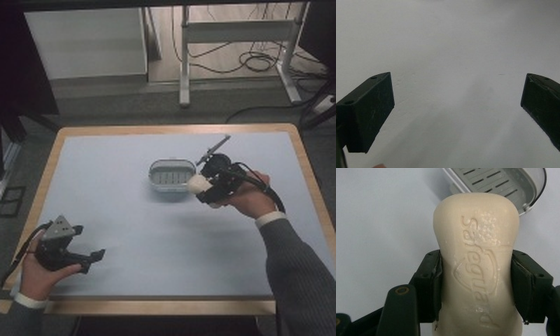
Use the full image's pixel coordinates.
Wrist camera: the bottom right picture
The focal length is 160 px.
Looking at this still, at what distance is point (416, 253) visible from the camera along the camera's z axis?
0.697 feet

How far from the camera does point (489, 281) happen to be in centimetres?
7.5

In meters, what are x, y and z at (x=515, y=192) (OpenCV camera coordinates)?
(0.086, -0.076, 0.200)

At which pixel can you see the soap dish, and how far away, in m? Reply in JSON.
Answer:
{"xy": [528, 186], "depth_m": 0.196}

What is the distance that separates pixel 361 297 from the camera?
0.20 m

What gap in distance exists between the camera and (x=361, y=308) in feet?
0.66

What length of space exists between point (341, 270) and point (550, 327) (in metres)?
0.23

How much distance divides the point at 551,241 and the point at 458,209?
187mm

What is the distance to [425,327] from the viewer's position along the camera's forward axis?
171 mm

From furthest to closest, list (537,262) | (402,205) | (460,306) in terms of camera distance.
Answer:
1. (402,205)
2. (537,262)
3. (460,306)

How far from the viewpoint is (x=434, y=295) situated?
0.07 metres

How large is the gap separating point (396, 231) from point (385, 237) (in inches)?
0.67

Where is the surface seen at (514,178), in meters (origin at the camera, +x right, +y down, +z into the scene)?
(0.087, -0.096, 0.206)

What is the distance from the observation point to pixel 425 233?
21.7 cm

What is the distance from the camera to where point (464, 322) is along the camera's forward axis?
0.07 metres

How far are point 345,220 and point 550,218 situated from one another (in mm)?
278

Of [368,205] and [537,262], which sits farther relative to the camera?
[368,205]

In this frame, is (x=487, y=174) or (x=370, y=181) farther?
(x=370, y=181)
